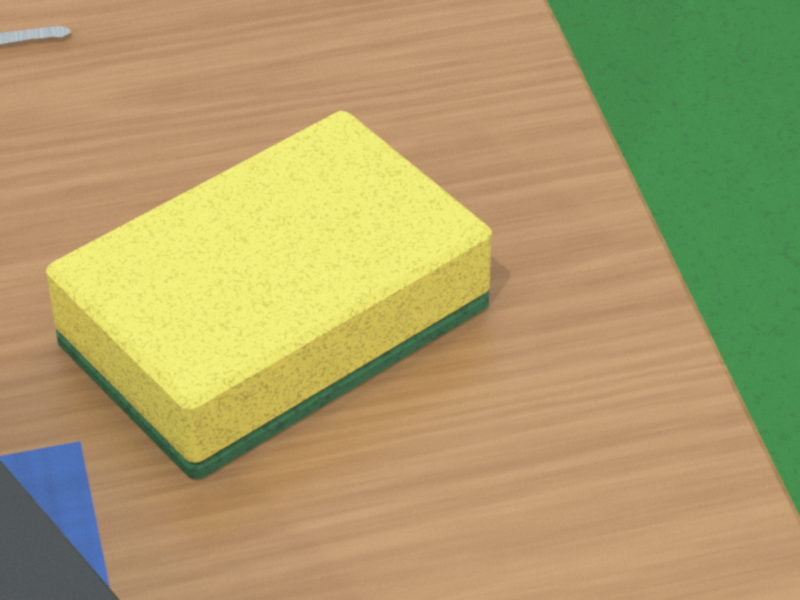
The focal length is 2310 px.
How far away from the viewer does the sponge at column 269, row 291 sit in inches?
24.5
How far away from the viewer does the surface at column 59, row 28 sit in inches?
29.4
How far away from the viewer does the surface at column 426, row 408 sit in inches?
25.0
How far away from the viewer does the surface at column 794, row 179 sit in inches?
68.8
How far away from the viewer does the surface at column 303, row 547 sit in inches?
23.6
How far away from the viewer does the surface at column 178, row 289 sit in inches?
24.5
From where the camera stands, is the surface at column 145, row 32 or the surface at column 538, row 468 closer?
surface at column 538, row 468
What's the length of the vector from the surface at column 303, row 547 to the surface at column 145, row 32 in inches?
8.7
